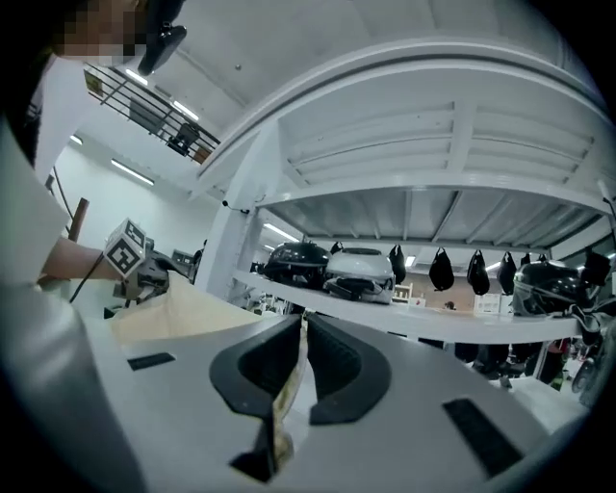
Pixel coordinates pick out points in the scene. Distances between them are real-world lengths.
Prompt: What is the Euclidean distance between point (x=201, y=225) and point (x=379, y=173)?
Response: 4.42 m

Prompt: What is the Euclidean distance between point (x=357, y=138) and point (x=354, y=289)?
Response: 1.54 m

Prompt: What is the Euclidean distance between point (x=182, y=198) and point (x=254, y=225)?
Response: 3.89 m

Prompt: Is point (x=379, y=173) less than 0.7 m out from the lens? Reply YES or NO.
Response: NO

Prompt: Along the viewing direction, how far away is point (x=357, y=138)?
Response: 1.28 m

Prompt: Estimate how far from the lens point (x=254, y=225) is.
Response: 0.87 m

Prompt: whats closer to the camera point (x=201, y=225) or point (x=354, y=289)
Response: point (x=354, y=289)

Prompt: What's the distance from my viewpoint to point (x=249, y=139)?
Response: 1.24 m

